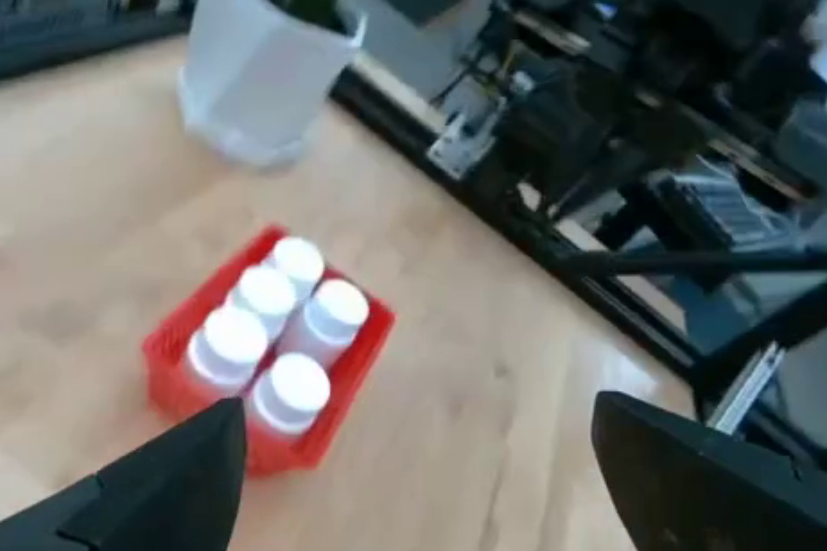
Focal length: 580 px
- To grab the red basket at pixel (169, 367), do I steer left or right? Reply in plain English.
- Pretty sure it's left.
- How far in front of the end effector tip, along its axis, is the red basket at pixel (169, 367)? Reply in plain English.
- Around 18.0 centimeters forward.
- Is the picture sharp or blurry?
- Blurry
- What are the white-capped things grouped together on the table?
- Small white bottles
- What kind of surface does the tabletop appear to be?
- Light wood
